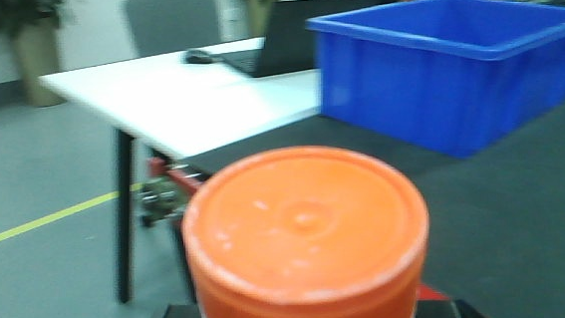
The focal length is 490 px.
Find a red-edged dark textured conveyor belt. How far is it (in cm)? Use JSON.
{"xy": [524, 197], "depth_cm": 69.7}
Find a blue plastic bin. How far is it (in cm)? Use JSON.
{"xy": [455, 68], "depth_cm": 73.2}
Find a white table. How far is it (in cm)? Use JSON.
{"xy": [185, 98], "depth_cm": 114.9}
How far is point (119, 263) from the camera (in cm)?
149.8
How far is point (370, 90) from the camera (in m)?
0.868
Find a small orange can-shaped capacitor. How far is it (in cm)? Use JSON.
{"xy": [305, 267], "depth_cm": 8.4}
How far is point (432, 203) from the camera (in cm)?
68.5
